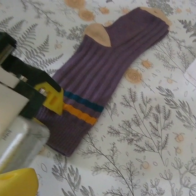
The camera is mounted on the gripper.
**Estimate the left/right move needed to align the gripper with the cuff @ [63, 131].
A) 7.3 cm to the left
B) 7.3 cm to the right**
A) 7.3 cm to the left

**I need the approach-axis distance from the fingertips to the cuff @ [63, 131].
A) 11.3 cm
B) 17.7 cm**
A) 11.3 cm

